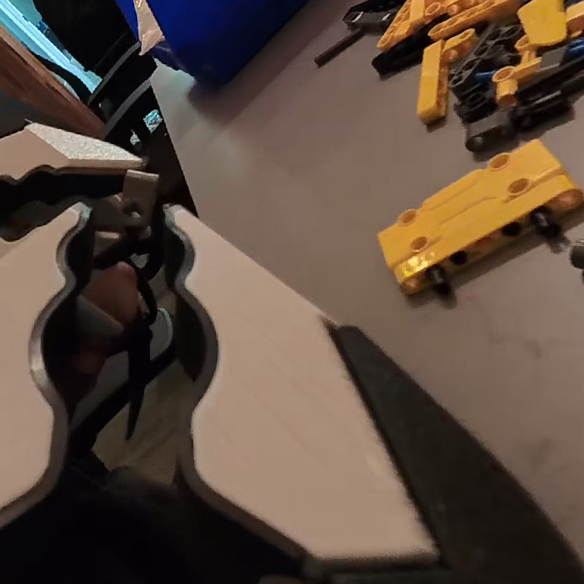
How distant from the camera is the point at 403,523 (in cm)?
7.4

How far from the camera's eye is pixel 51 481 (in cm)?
6.7

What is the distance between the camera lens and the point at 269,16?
48.7 centimetres

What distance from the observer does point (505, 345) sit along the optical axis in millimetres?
183

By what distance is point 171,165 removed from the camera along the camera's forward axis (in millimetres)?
1270

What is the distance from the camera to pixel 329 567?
0.221 ft

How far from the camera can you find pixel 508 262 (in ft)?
0.664

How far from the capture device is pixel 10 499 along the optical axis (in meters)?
0.064
